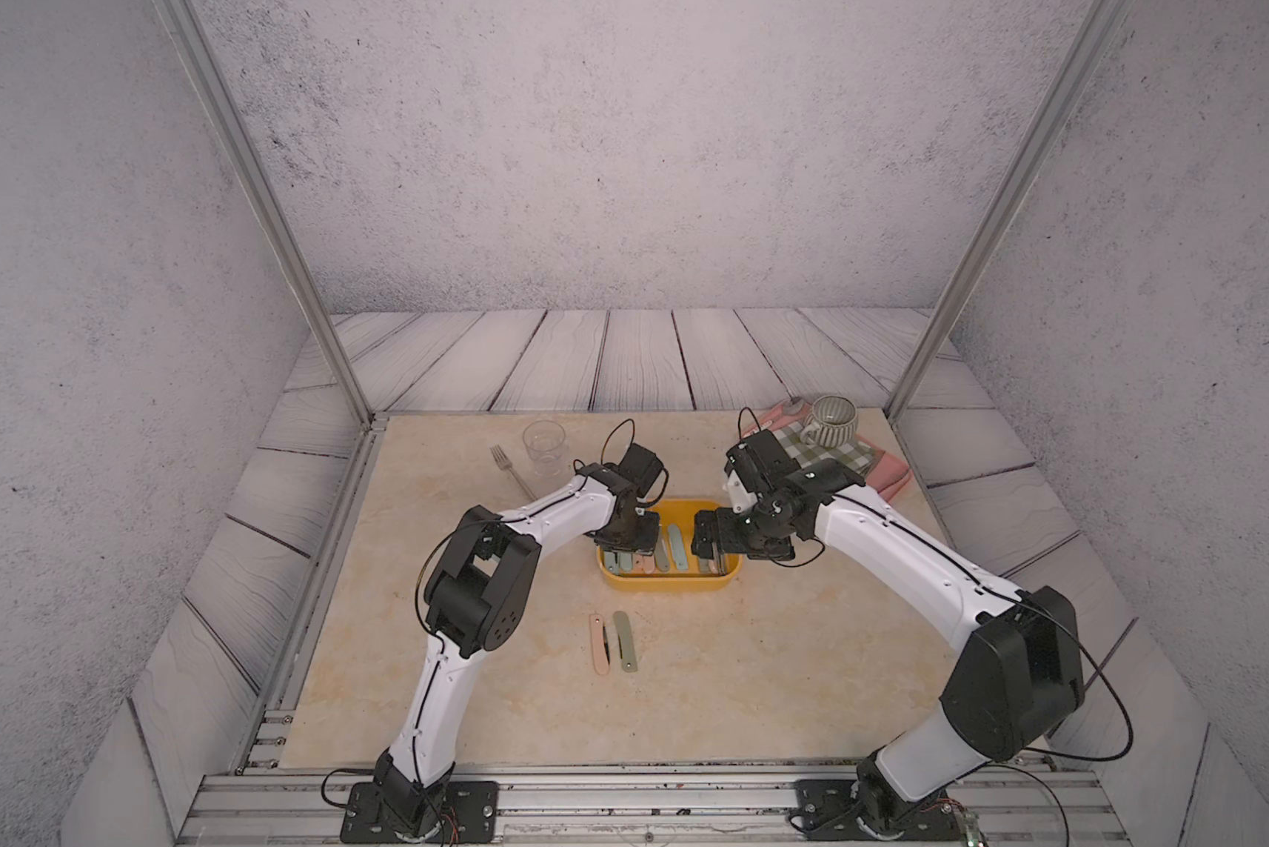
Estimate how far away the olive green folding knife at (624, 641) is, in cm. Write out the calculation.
Edge pixels: (618, 611), (631, 671)
Real size ≈ 9.8 cm
Size in pixels = sqrt((631 - 618)^2 + (671 - 611)^2) = 61 px
Focal length ≈ 560 px
Depth = focal length * real size / size in pixels = 560 * 9.8 / 61 = 90.0 cm
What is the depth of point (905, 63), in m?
0.780
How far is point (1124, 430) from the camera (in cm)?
72.3
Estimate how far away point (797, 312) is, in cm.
108.7
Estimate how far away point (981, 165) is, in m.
0.878
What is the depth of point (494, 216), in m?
0.945
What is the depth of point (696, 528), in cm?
78.5
